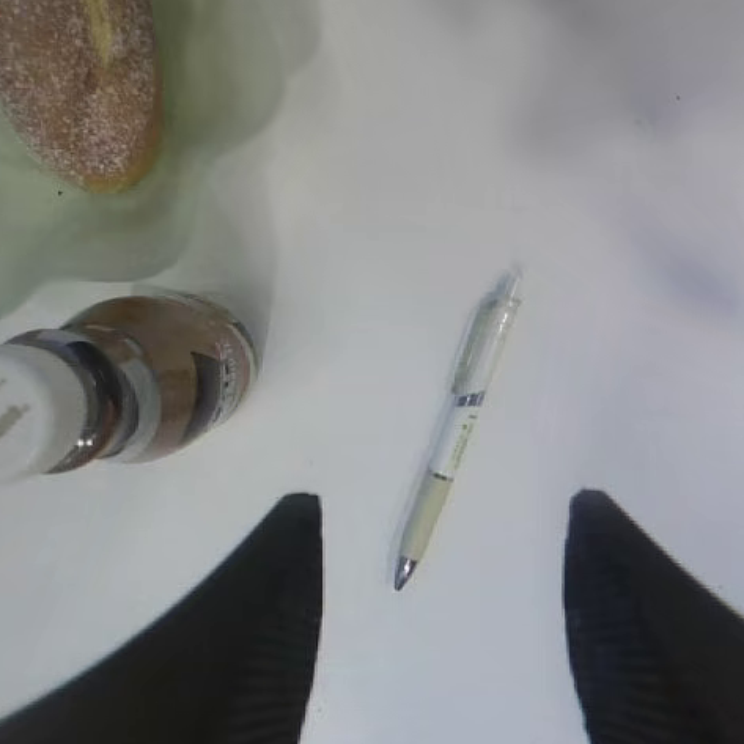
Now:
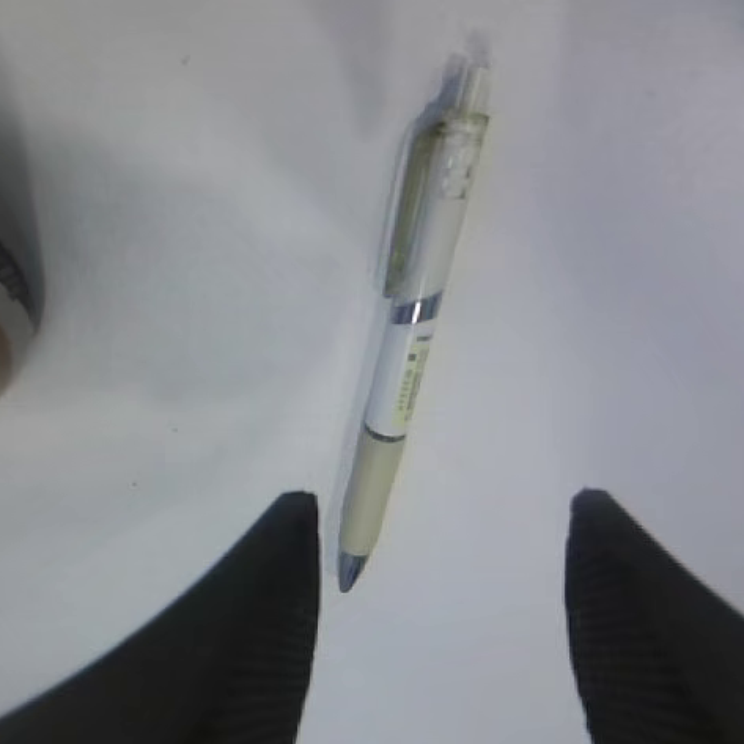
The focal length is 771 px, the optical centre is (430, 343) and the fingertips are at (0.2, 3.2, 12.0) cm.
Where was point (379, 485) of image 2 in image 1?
[432, 509]
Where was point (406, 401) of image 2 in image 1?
[457, 455]
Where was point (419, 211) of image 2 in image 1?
[476, 346]
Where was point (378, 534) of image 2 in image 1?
[427, 543]
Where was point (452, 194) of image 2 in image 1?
[497, 337]
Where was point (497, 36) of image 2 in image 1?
[528, 264]
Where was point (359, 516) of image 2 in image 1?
[416, 530]
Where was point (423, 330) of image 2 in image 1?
[472, 411]
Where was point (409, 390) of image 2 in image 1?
[460, 448]
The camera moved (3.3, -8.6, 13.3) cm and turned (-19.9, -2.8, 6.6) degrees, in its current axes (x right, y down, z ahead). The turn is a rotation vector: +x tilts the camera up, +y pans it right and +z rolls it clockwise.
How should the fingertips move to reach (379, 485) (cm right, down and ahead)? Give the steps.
Match in image 1: (432, 509)
Lens distortion: small
Without the rotation = (432, 509) rotated by (19.9, 2.8, -6.6) degrees = (473, 235)
Disparity in y = 235 - 485 = -250 px
Pixels from centre = 235 - 343 = -108 px
Depth = (focal length · move down - pixels from centre · move ahead) / disparity = (771 · (-8.6) - (-108) · 13.3) / (-250) = (-6630.6 - (-1436.4)) / (-250) = -5194.2 / (-250) = 20.8 cm
Right of the camera = (x - centre x) · depth / focal length = (379 - 430) · 20.8 / 771 = -1.4 cm
Down from the camera = (y - centre y) · depth / focal length = (485 - 343) · 20.8 / 771 = 3.8 cm
From the fingertips = (right, down, depth) - fingertips = (-1.4, 3.8, 20.8) - (0.2, 3.2, 12.0) = (-1.6, 0.6, 8.8) cm
Between the fingers? no
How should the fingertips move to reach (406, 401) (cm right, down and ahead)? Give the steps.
Match in image 1: (457, 455)
Lens distortion: small
Without the rotation = (457, 455) rotated by (19.9, 2.8, -6.6) degrees = (493, 179)
Disparity in y = 179 - 401 = -222 px
Pixels from centre = 179 - 343 = -164 px
Depth = (focal length · move down - pixels from centre · move ahead) / disparity = (771 · (-8.6) - (-164) · 13.3) / (-222) = (-6630.6 - (-2181.2)) / (-222) = -4449.4 / (-222) = 20.0 cm
Right of the camera = (x - centre x) · depth / focal length = (406 - 430) · 20.0 / 771 = -0.6 cm
Down from the camera = (y - centre y) · depth / focal length = (401 - 343) · 20.0 / 771 = 1.5 cm
From the fingertips = (right, down, depth) - fingertips = (-0.6, 1.5, 20.0) - (0.2, 3.2, 12.0) = (-0.8, -1.7, 8.0) cm
Between the fingers? no
